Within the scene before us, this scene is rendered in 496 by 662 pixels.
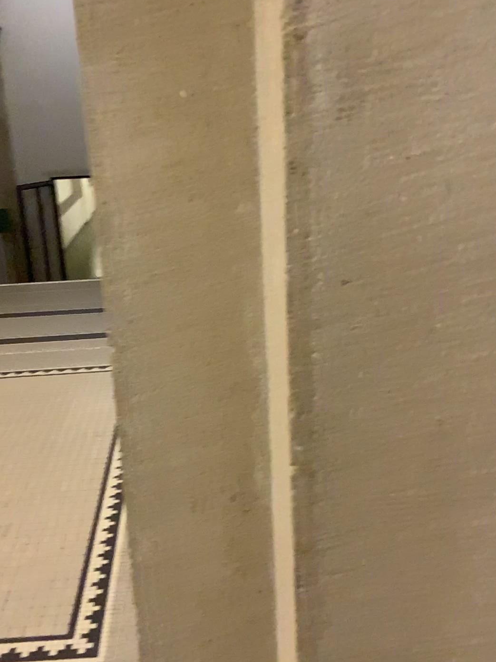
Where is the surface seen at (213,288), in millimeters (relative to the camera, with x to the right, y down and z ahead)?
(-39, -48, 854)

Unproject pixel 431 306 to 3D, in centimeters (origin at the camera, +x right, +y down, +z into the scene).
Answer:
(16, -2, 69)

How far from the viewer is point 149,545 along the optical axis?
953mm

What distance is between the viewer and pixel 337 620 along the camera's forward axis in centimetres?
79

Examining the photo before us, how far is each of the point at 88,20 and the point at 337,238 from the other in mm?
349

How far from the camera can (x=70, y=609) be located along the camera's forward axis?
2.30 metres

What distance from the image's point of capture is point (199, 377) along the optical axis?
0.89 metres

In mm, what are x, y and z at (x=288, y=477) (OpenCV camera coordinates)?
(44, 160, 833)

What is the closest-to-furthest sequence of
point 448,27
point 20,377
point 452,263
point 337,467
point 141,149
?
point 448,27 < point 452,263 < point 337,467 < point 141,149 < point 20,377

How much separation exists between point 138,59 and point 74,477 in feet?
8.56

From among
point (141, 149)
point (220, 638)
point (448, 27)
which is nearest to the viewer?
point (448, 27)

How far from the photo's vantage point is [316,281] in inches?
26.7

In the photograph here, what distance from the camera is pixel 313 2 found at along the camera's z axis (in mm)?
607

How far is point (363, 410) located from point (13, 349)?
4.28 meters

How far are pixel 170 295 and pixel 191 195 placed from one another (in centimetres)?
12

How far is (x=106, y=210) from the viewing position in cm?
81

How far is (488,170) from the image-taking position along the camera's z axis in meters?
0.65

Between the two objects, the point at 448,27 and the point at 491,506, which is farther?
the point at 491,506

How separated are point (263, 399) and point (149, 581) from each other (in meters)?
0.29

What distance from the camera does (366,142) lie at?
64cm

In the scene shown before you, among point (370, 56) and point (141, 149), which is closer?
point (370, 56)

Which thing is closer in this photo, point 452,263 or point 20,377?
point 452,263

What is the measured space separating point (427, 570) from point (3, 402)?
11.5 ft
